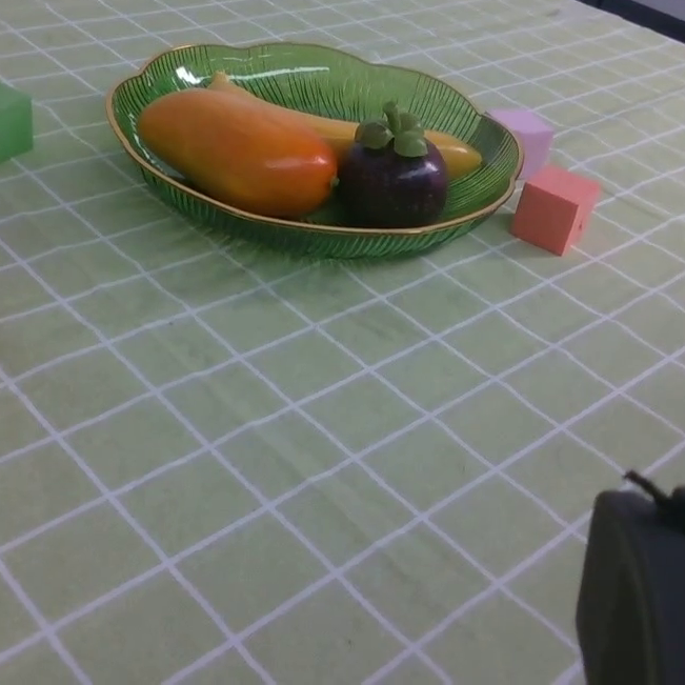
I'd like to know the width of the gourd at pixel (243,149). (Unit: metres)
0.063
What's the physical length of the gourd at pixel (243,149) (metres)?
0.126
